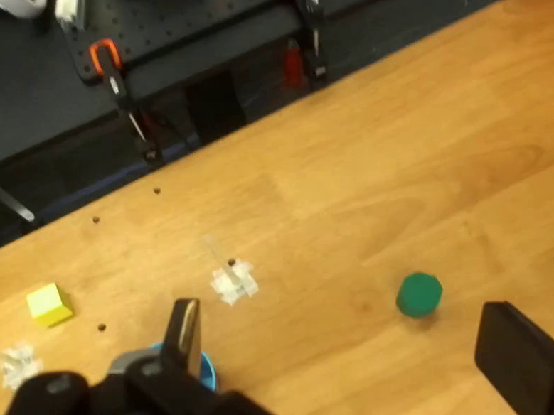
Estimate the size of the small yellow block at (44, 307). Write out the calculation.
Physical size ≈ 4.1 cm
Opposite edges: (31, 314), (66, 297)
Size in the image = sqrt((66 - 31)^2 + (314 - 297)^2) = 39 px
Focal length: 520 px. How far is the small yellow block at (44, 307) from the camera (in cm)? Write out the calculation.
Distance from the camera = focal length * physical size / size in the image = 520 * 4.1 / 39 = 54.7 cm
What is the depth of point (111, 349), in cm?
56.2
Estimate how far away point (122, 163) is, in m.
1.48
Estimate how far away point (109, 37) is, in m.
0.72
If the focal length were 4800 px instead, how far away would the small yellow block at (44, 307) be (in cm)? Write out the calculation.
Distance from the camera = focal length * physical size / size in the image = 4800 * 4.1 / 39 = 504.6 cm
